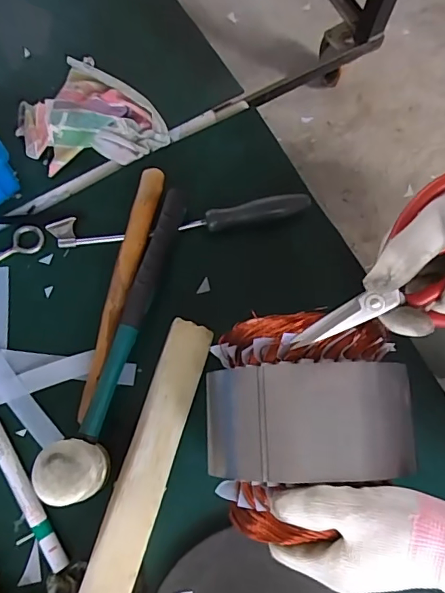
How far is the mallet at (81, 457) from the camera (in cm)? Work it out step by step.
Edge pixels: (184, 200), (38, 498)
True size: about 29.1 cm
Size in pixels = sqrt((184 - 38)^2 + (498 - 200)^2) = 332 px
Focal length: about 460 px
Depth = focal length * true size / size in pixels = 460 * 29.1 / 332 = 40.3 cm
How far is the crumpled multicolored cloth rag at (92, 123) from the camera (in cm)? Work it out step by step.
Edge pixels: (66, 57), (157, 150)
True size: about 13.4 cm
Size in pixels = sqrt((157 - 66)^2 + (150 - 57)^2) = 130 px
Depth = focal length * true size / size in pixels = 460 * 13.4 / 130 = 47.4 cm
